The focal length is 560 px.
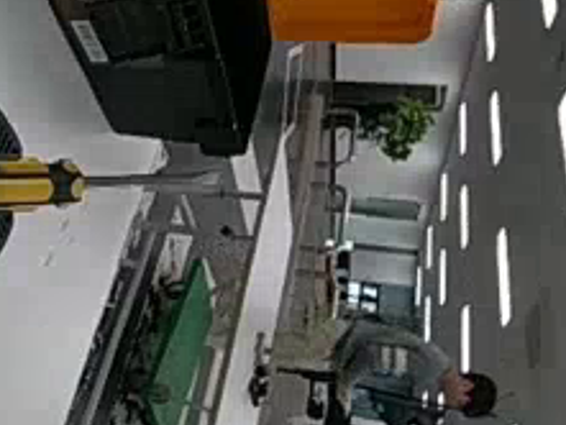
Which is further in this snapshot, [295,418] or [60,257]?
[295,418]

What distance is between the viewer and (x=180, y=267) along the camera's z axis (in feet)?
10.563

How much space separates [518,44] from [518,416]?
14.566ft

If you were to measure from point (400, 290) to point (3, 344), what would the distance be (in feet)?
37.464

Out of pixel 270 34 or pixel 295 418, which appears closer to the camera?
pixel 270 34

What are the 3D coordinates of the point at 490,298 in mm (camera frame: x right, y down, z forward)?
(2643, 1106, 7855)

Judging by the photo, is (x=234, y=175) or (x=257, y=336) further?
(x=234, y=175)

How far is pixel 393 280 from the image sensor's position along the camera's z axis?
11.459m

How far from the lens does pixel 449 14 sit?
925.0cm

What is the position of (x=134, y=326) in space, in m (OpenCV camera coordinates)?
(-0.724, 0.554, 2.650)

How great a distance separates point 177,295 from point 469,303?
6942 mm

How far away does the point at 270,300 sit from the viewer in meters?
1.809

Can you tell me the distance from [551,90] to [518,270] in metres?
1.972

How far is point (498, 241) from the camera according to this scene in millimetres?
7490

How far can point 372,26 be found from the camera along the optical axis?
65.1 centimetres

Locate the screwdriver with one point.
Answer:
(8, 185)

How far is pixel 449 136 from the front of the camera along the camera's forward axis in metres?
10.215

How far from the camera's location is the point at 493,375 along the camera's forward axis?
23.991 ft
